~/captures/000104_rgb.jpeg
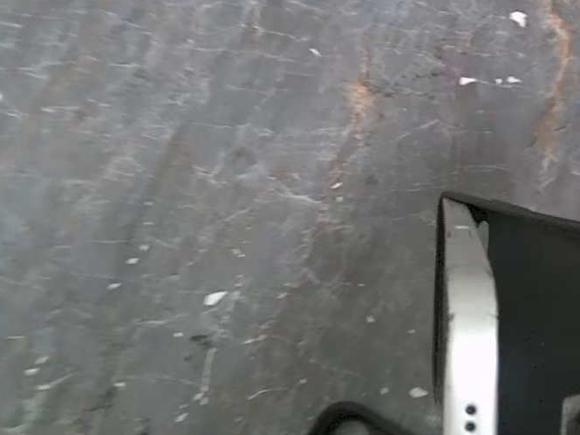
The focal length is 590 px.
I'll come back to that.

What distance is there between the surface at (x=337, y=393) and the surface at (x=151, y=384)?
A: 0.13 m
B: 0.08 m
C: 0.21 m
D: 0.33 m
B
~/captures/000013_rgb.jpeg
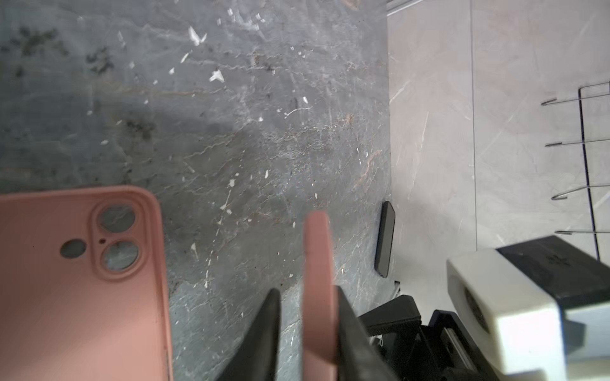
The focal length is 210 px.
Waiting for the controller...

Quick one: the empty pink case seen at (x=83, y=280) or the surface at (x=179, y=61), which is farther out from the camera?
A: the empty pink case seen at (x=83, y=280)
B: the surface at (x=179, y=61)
B
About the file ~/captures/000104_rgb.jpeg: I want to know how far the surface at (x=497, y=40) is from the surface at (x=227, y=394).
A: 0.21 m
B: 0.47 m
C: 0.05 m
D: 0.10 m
A
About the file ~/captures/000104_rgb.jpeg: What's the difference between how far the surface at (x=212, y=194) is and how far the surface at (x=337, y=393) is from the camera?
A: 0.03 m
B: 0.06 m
B
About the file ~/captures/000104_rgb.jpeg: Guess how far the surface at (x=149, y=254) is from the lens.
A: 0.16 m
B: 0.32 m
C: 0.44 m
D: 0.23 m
B
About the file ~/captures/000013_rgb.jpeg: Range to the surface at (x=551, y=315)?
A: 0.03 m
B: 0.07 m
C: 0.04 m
B
